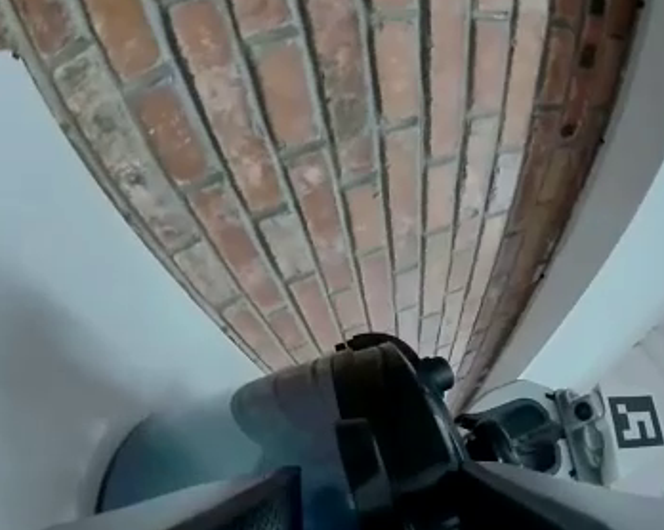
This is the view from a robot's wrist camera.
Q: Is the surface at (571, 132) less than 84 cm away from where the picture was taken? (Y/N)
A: Y
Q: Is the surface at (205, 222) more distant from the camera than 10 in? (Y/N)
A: Y
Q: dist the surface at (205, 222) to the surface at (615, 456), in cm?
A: 47.6 cm
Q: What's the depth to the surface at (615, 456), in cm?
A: 13.1 cm
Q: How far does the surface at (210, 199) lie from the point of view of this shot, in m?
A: 0.329 m
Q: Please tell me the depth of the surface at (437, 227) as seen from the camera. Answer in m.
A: 0.443 m
